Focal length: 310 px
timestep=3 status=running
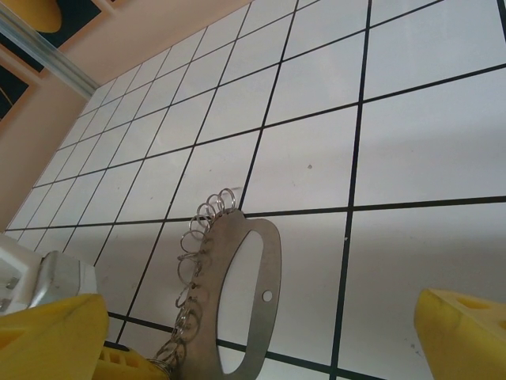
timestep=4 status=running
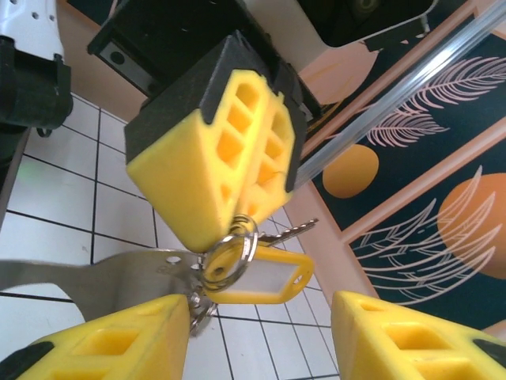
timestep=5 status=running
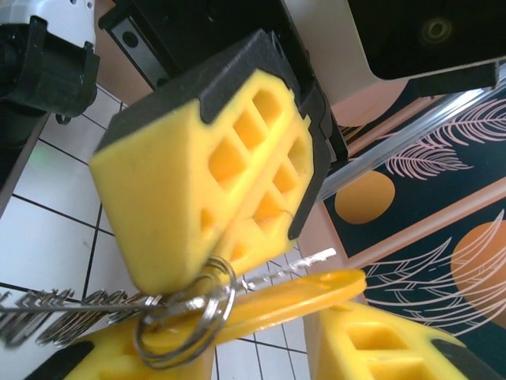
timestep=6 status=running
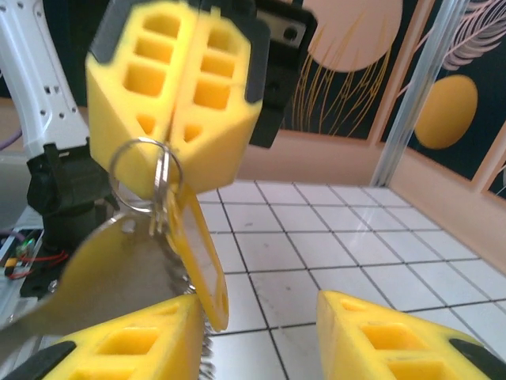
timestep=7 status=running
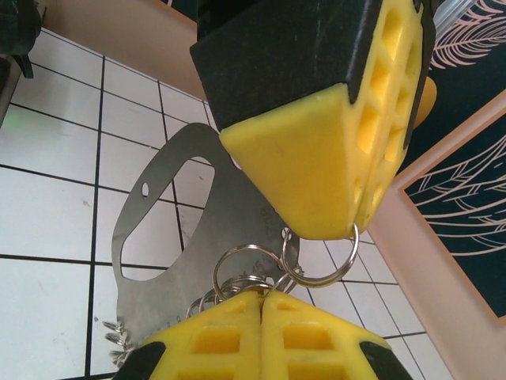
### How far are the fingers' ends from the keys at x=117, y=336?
0.229 m

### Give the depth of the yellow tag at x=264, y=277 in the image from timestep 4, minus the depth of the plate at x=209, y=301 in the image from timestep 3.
-0.134 m

